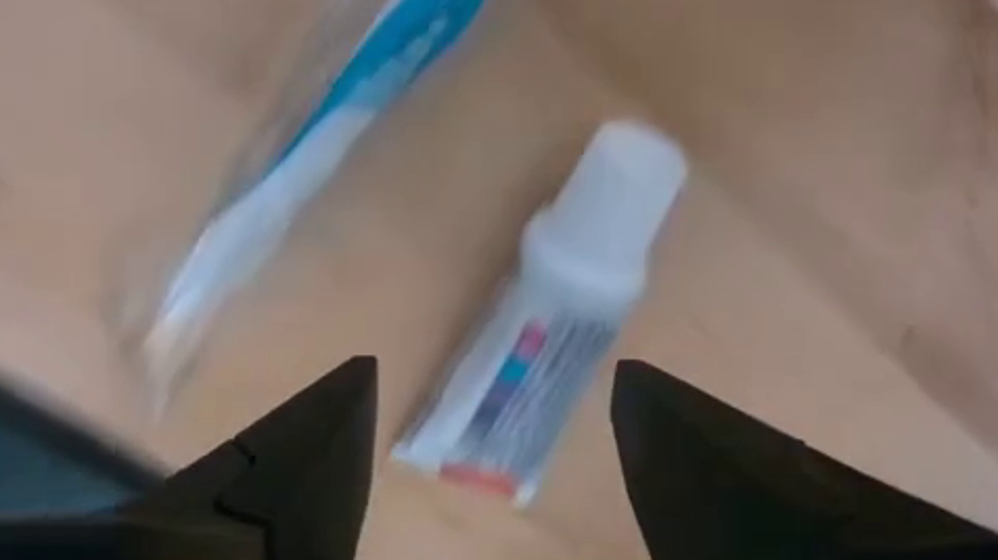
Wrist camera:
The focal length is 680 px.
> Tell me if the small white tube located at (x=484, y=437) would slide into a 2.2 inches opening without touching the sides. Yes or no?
Yes.
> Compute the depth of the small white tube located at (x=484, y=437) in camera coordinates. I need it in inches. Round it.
6
